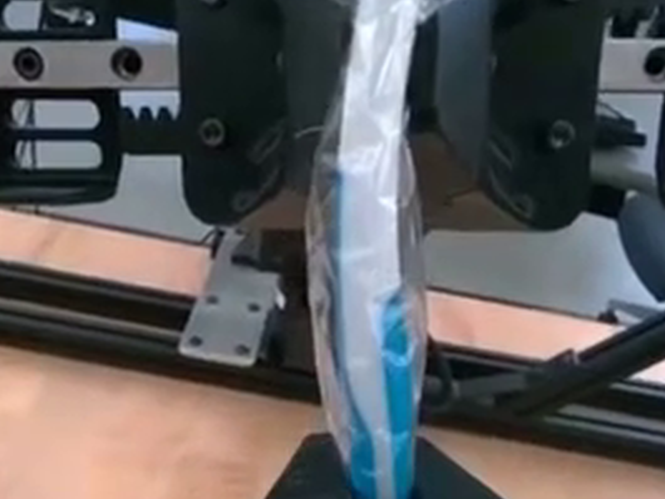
Find the distance between the spot at (x=540, y=352) and the wrapped blue toothbrush at (x=372, y=342).
a: 119.6 cm
b: 55.7 cm
c: 25.9 cm
b

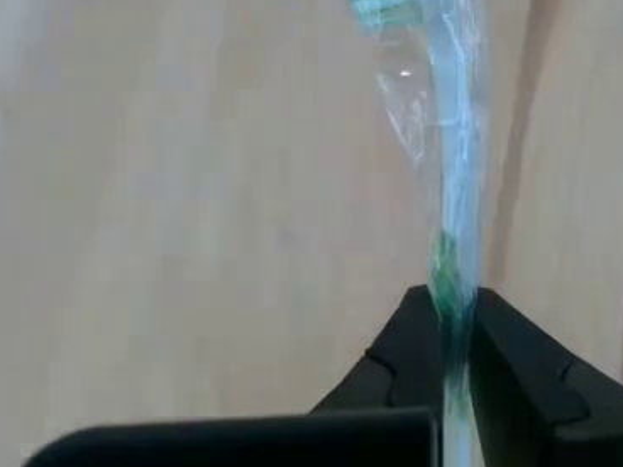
Find the distance between the spot at (x=596, y=276) and the spot at (x=55, y=401).
a: 38.7 cm
b: 80.0 cm
c: 18.8 cm
c

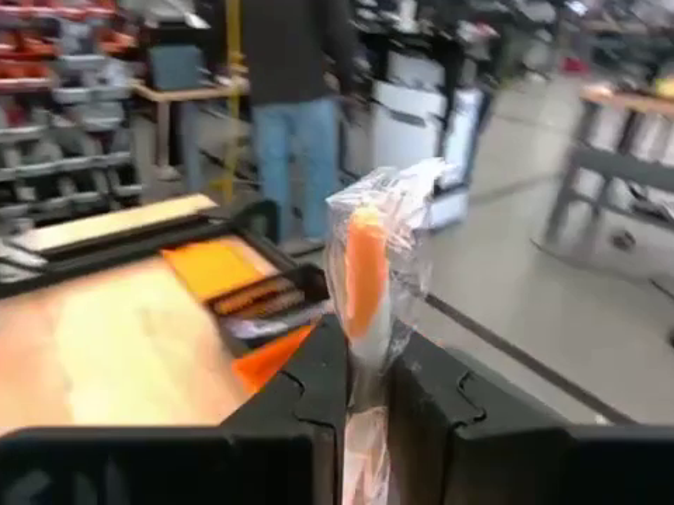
Find the distance between the spot at (x=306, y=285) and the spot at (x=139, y=271).
a: 45.4 cm
b: 82.8 cm
c: 24.9 cm
c

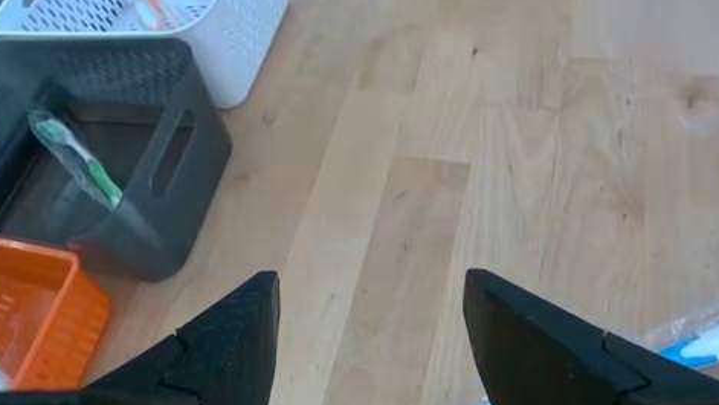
Find the distance between the green brush at (x=96, y=178) and the spot at (x=582, y=200).
a: 31.7 cm
b: 10.5 cm
c: 15.1 cm
d: 21.9 cm
a

